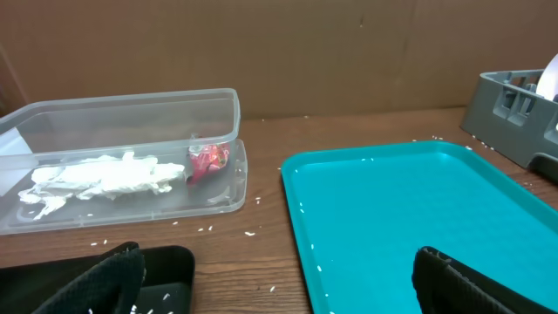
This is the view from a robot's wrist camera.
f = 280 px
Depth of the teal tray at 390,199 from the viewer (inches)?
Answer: Along the camera's viewing axis, the teal tray at 390,199 is 14.7 in out.
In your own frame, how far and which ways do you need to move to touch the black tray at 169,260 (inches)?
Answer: Measured from the fingertips in the gripper frame, the black tray at 169,260 lies 4.0 in left, 5.0 in down and 4.7 in forward.
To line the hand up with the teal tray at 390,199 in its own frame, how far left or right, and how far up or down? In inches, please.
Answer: In the gripper's own frame, pointing the fingers straight at the teal tray at 390,199 calls for a shift of 5.8 in right and 5.6 in down.
